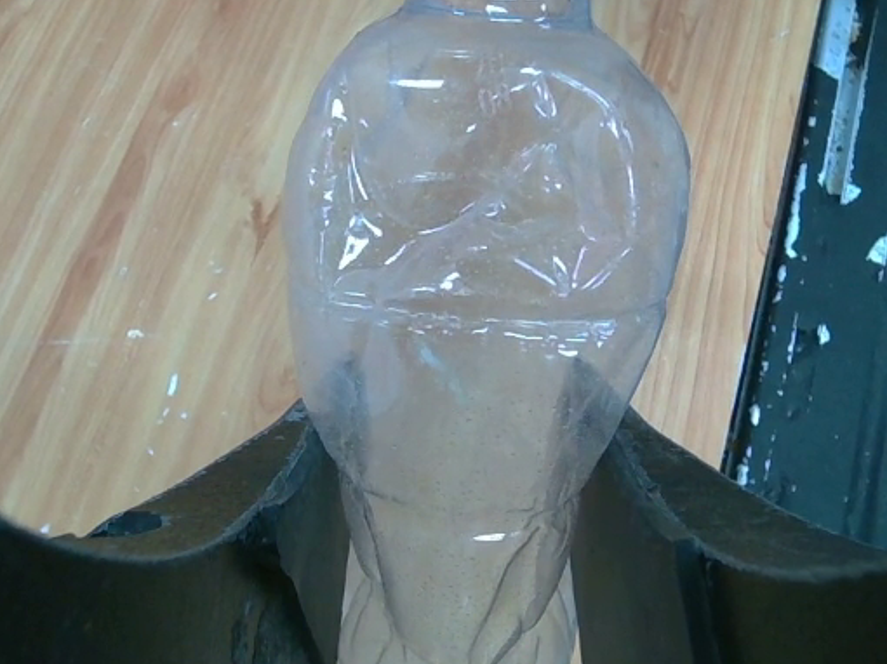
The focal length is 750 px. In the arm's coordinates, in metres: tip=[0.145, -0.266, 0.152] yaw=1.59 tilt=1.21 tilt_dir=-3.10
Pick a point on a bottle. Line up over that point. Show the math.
Bottle: at (484, 266)
Where the gripper would land: (465, 378)
Error right in the image ≈ 0.006 m
Error up in the image ≈ 0.005 m
Image right, in the arm's axes = (cos(yaw), sin(yaw)) = (cos(1.59), sin(1.59)) = (-0.019, 1.000)
Image up, in the arm's axes = (-sin(yaw), cos(yaw)) = (-1.000, -0.019)
Move = error right × image right + error up × image up = 0.006 × (-0.019, 1.000) + 0.005 × (-1.000, -0.019) = (-0.005, 0.006) m
Goal = tip + move = (0.145, -0.266) + (-0.005, 0.006) = (0.140, -0.260) m
Distance to move = √((-0.005)² + 0.006²) = 0.008 m
Lined up to begin with (within 0.02 m)? 0.008 < 0.02, so yes
